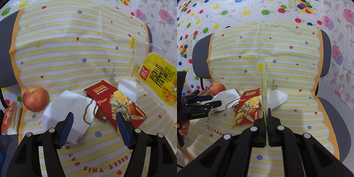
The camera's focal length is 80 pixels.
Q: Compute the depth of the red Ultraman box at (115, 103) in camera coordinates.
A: 20.7 cm
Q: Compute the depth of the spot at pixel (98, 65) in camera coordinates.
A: 28.6 cm
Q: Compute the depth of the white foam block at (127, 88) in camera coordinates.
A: 25.2 cm
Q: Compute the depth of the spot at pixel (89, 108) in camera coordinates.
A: 20.6 cm
